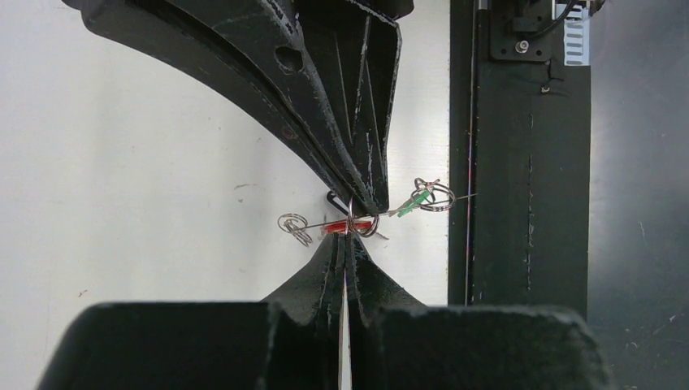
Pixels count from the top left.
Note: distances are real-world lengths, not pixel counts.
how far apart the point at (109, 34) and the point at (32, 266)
Looks like 16.9 inches.
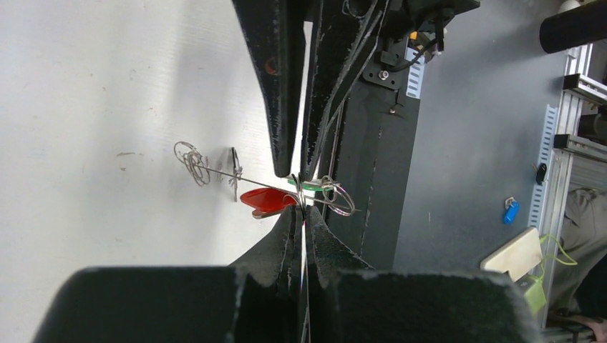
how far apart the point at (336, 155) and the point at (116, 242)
Looks like 11.4 inches.
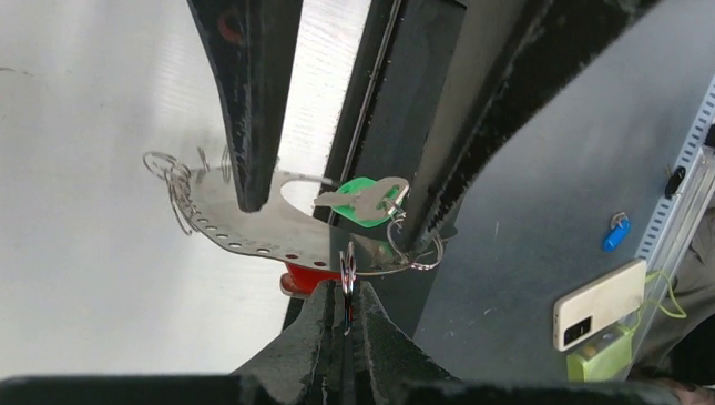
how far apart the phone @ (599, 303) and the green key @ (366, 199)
Looks like 21.6 inches.
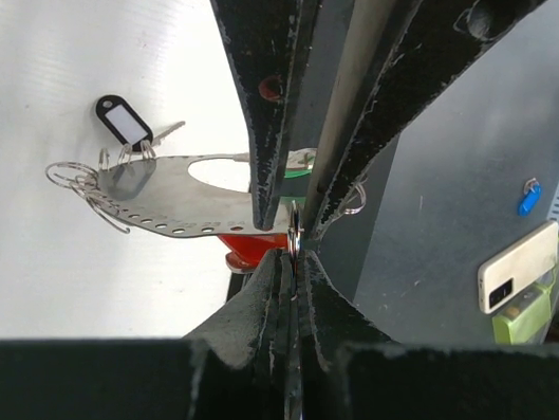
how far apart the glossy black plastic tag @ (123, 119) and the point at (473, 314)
Looks like 21.1 inches.
